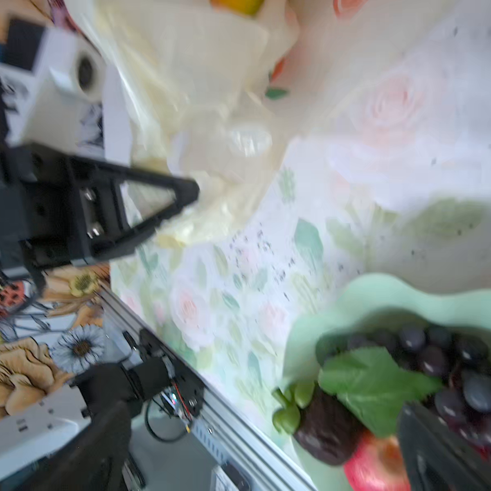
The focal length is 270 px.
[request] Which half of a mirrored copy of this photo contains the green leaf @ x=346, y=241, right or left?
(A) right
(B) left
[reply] (B) left
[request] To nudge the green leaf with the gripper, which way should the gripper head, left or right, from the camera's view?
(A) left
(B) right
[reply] (B) right
